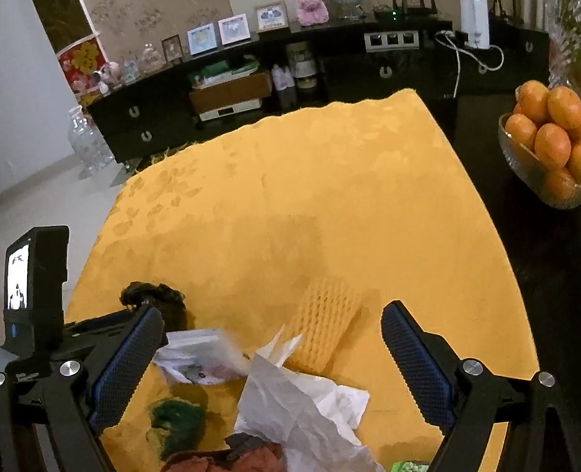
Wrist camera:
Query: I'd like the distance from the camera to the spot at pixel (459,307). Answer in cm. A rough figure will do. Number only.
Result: 22
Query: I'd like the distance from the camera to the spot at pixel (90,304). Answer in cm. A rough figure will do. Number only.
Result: 31
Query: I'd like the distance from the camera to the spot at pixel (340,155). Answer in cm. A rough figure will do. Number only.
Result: 40
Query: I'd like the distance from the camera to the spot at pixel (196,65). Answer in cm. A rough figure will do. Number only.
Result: 106
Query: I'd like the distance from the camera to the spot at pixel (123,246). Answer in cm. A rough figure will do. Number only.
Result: 37
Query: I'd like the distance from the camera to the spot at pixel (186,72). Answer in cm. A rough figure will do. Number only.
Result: 111
